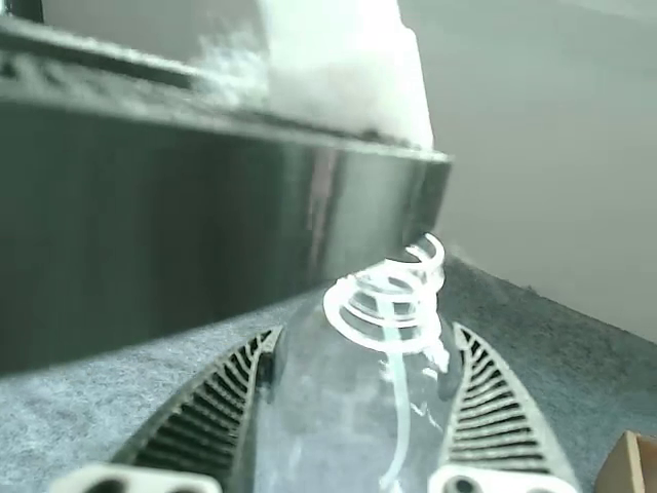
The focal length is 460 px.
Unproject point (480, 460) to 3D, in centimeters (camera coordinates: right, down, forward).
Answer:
(2.4, 3.6, 7.9)

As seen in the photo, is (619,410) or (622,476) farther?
(619,410)

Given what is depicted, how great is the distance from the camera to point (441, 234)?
0.481 metres

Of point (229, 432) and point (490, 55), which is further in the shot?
point (490, 55)

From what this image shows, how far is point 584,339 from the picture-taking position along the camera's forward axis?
1.321 ft

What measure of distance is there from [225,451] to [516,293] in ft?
1.357

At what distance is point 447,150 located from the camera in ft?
1.471

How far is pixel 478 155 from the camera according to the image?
43.6 centimetres

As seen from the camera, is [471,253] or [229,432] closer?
[229,432]

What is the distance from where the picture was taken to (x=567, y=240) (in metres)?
0.427

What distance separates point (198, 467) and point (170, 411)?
1.4 cm

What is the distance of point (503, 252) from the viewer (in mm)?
457

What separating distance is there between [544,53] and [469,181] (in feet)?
0.407

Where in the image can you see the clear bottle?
(359, 412)

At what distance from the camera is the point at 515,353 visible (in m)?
0.365

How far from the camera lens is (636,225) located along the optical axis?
15.66 inches

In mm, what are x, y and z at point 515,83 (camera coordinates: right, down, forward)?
(151, -141, 399)

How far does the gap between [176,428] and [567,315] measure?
423 mm
